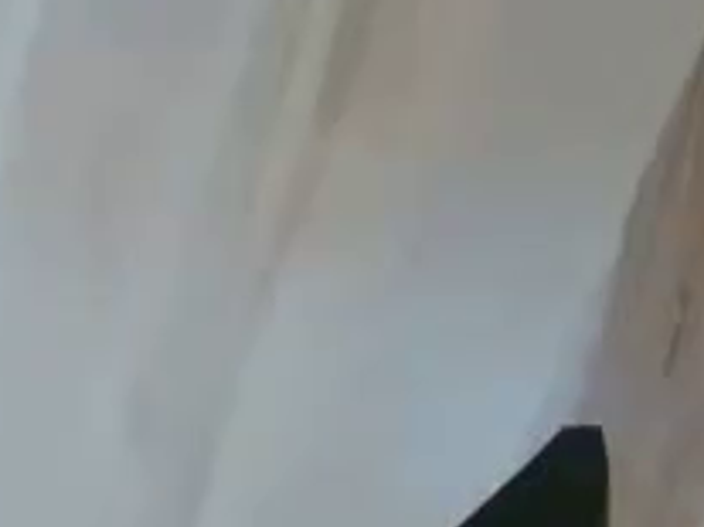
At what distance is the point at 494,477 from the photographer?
0.246 m

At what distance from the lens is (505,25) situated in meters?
0.226

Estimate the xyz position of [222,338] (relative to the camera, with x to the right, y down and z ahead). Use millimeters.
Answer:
(-28, 17, 263)

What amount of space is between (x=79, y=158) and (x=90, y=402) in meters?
0.057

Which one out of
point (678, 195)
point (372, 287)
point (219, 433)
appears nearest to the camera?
point (678, 195)

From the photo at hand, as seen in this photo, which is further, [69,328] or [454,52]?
[69,328]

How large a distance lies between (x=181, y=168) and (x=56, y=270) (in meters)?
0.041

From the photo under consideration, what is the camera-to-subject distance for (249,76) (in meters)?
0.248

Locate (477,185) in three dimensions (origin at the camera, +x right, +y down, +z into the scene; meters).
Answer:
(0.027, -0.017, 0.235)

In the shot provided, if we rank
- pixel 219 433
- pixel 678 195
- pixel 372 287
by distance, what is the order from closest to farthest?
pixel 678 195 → pixel 372 287 → pixel 219 433

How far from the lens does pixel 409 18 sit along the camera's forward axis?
0.233m

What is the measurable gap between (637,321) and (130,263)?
116 millimetres

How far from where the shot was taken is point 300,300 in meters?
0.254

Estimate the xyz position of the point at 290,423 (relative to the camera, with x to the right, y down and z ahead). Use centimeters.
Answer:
(-1.3, 3.7, 26.1)

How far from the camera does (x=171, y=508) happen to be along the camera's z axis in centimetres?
27.6

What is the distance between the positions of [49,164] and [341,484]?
97mm

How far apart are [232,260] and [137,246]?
2.3 cm

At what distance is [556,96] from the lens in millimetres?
225

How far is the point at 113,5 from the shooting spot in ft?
0.838

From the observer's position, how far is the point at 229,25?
0.811 feet

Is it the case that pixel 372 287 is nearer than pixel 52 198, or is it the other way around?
pixel 372 287

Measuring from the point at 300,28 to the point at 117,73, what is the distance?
0.143 ft
